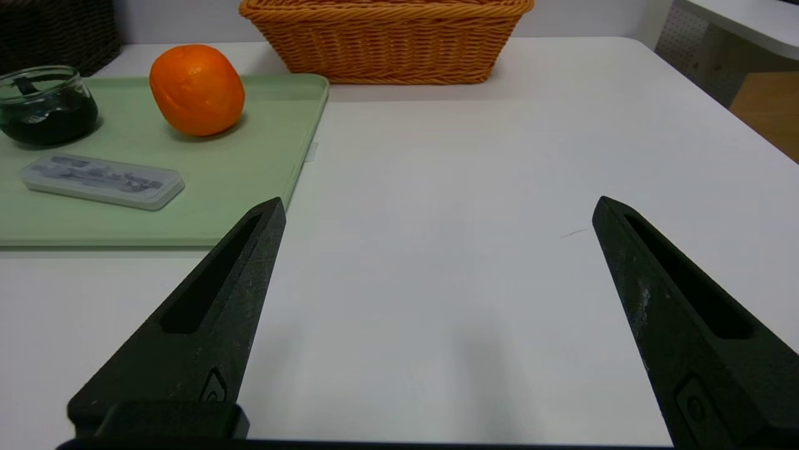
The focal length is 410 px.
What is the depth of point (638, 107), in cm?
40.4
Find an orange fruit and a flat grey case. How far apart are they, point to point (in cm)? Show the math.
Orange fruit: pixel (197, 90), depth ≈ 33.0 cm
Flat grey case: pixel (102, 180), depth ≈ 30.2 cm
Gap across the image ≈ 9.6 cm
Depth gap = 33.0 - 30.2 = 2.8 cm
Straight-line distance = √(gap across the image² + depth gap²) = √(9.6² + 2.8²) = 10.0 cm
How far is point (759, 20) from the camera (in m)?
0.593
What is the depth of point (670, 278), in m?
0.084
